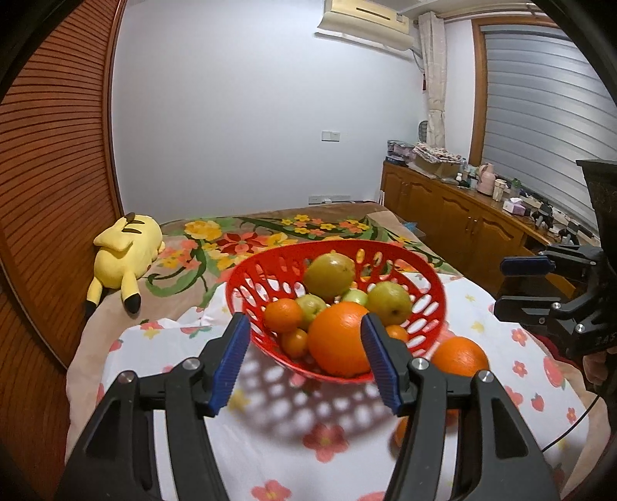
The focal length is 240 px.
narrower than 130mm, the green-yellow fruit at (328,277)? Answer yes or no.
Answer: Yes.
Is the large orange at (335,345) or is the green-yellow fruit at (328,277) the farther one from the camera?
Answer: The green-yellow fruit.
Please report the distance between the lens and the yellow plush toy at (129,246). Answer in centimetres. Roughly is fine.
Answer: 67cm.
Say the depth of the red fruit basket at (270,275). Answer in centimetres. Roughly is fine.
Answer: 33cm.
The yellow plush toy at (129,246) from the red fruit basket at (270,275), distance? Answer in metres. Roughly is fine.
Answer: 0.67m.
